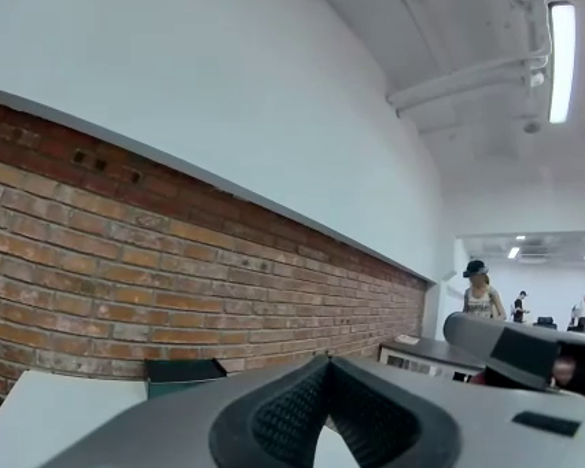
Give me the depth of pixel (x=475, y=199). Round it.
=> approximately 2.3 metres
how far is it pixel (x=475, y=199) to pixel (x=376, y=275)
Round it.
=> approximately 2.3 metres
Need depth of pixel (x=376, y=275) from the camera. Round it.
=> approximately 1.5 metres
What distance separates pixel (x=503, y=192) from the camera? Round it.
=> approximately 2.0 metres
Distance of pixel (x=415, y=265) relative to pixel (x=386, y=140)? Round it.
=> approximately 1.2 metres
What's the z-distance of pixel (x=386, y=140) from the camera? Round it.
=> approximately 1.5 metres
